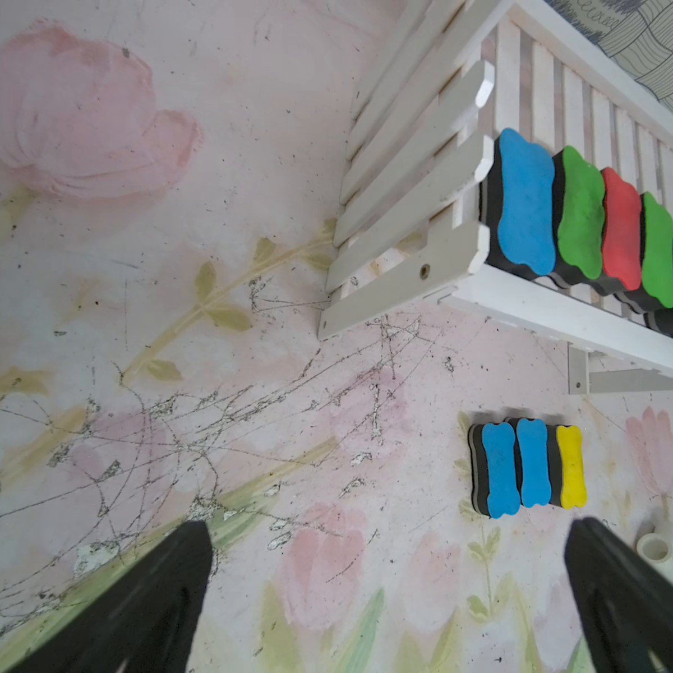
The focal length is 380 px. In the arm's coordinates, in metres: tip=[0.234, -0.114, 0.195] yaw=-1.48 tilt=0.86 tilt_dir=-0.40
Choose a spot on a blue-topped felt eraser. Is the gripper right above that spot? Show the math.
Blue-topped felt eraser: pixel (532, 433)
Going straight down, the gripper lands at: (257, 479)
Error right in the image ≈ 0.237 m
Error up in the image ≈ 0.028 m
Image right, in the arm's axes = (cos(yaw), sin(yaw)) = (cos(-1.48), sin(-1.48)) = (0.091, -0.996)
Image up, in the arm's axes = (-sin(yaw), cos(yaw)) = (0.996, 0.091)
Move = error right × image right + error up × image up = 0.237 × (0.091, -0.996) + 0.028 × (0.996, 0.091) = (0.049, -0.234) m
Target = tip + move = (0.234, -0.114) + (0.049, -0.234) = (0.283, -0.348) m
Length of the move = √(0.049² + (-0.234)²) = 0.239 m
Lined up (within 0.02 m)? 0.239 ≥ 0.02, so no
